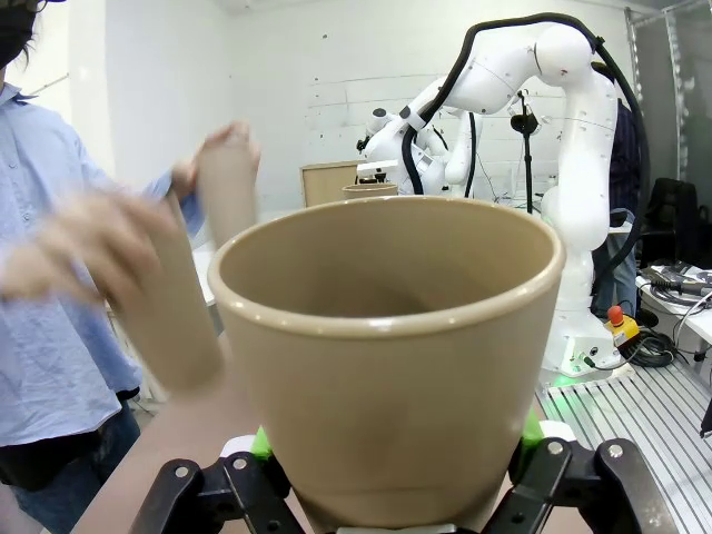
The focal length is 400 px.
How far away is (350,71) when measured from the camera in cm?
311.5

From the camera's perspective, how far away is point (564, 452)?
0.088 metres

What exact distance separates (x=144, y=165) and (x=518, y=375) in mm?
2257

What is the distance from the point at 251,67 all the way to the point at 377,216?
354.4cm

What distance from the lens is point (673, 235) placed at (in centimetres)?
206.6

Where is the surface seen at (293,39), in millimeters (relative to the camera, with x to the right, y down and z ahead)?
(-543, -1992, 2989)

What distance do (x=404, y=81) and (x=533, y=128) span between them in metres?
1.680

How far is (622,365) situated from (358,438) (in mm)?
874

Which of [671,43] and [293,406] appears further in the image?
[671,43]

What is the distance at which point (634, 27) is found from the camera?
7.996 feet

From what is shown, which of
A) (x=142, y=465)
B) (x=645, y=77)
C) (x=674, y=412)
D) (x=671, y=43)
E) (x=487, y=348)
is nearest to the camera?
(x=487, y=348)

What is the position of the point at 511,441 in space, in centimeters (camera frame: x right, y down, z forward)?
(3.7, 4.0, 8.6)

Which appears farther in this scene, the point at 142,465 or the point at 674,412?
the point at 674,412

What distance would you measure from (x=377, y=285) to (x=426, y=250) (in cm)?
1.8

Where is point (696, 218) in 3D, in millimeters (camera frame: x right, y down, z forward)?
(2295, -383, 2017)

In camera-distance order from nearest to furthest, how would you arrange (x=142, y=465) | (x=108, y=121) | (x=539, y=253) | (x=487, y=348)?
(x=487, y=348)
(x=539, y=253)
(x=142, y=465)
(x=108, y=121)

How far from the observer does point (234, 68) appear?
3.050 metres

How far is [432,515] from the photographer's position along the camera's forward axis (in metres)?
0.087

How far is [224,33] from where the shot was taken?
2829mm

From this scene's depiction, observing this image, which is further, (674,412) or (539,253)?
(674,412)

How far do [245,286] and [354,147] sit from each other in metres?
3.439

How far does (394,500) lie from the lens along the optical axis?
8.2 centimetres

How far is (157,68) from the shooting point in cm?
193.1
